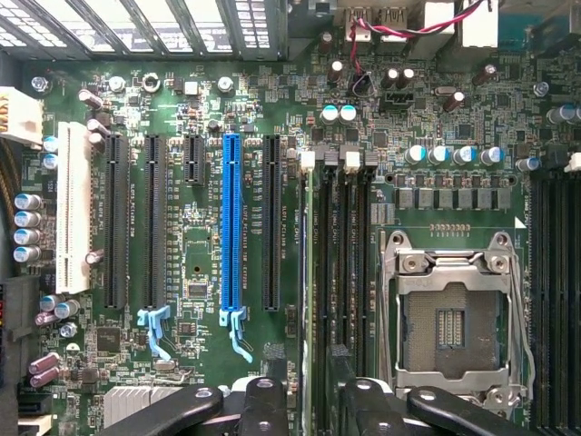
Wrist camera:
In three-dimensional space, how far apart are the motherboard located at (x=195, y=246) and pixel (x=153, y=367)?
6.9 cm.
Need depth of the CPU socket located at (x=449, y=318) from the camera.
19.1 cm.
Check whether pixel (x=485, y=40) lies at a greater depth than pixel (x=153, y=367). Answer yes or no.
No.
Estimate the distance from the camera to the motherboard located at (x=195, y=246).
19.3 cm.
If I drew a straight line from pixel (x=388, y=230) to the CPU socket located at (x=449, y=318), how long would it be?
5.8 cm.
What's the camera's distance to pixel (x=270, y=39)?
17.3 cm.
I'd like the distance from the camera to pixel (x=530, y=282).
19.4 cm.
